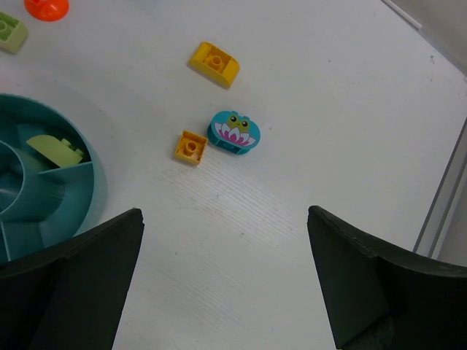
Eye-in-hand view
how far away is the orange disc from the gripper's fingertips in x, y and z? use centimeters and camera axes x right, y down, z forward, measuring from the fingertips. (-21.8, -21.5, 18.6)
